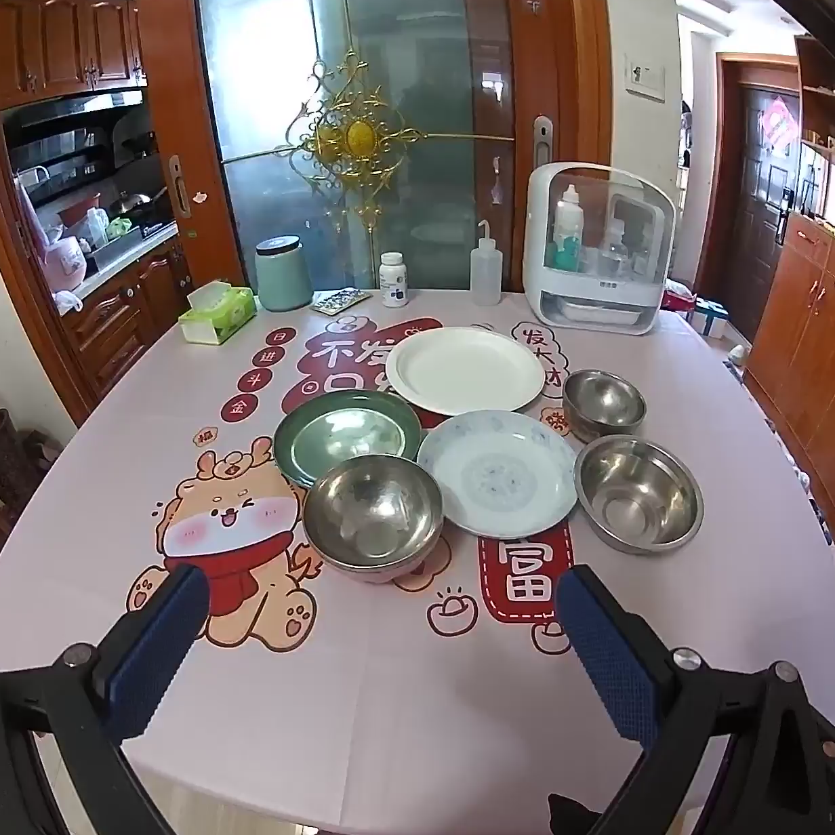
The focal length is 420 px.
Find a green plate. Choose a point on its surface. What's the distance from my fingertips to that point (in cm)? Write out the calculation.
Where the fingertips would meet: pixel (375, 559), depth ≈ 13.1 cm
Green plate: pixel (346, 435), depth ≈ 51.1 cm
Forward = object depth - fingertip depth = 51.1 - 13.1 = 38.0 cm
Right of the fingertips ≈ -3.6 cm
Down from the fingertips ≈ -5.4 cm
Total distance = sqrt(forward^2 + right^2 + down^2) = sqrt(38.0^2 + (-3.6)^2 + (-5.4)^2) = 38.6 cm
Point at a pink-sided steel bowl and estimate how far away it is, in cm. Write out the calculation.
Location: (373, 516)
Edges: (309, 490), (440, 540)
Apparent size = sqrt((440 - 309)^2 + (540 - 490)^2) = 140 px
Real size ≈ 12.5 cm
Depth = focal length * real size / apparent size = 420 * 12.5 / 140 = 37.5 cm
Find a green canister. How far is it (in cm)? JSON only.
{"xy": [283, 272], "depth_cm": 74.3}
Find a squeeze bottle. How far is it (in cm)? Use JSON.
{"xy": [485, 266], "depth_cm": 69.9}
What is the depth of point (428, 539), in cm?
32.9
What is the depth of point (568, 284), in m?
0.598
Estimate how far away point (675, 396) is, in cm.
52.6
